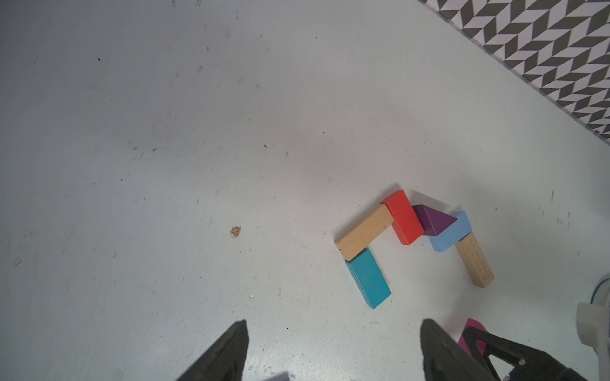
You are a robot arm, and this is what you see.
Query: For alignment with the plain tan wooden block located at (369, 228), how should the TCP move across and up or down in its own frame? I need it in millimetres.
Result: Go 62 mm right and 55 mm down.
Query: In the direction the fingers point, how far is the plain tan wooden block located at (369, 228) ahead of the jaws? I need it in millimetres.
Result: Approximately 150 mm.
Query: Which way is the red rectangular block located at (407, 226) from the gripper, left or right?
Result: Confirmed: right.
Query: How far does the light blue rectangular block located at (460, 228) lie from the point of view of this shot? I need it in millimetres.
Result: 294 mm.
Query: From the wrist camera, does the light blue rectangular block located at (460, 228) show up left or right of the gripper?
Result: Right!
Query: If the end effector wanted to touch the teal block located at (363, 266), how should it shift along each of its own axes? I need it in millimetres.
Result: The TCP reaches the teal block located at (363, 266) after a tool-frame translation of 53 mm right, 89 mm down and 126 mm forward.
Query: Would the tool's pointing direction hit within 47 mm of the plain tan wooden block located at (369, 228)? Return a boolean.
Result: false
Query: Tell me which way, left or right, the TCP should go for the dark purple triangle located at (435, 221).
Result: Confirmed: right.
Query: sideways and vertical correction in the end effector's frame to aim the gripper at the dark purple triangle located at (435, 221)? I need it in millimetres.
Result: The sideways and vertical offset from the gripper's axis to the dark purple triangle located at (435, 221) is 146 mm right and 54 mm down.
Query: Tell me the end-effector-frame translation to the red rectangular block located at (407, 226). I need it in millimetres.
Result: The gripper should go 113 mm right, 61 mm down and 162 mm forward.
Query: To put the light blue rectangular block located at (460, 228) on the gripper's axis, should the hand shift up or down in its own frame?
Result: Move down.
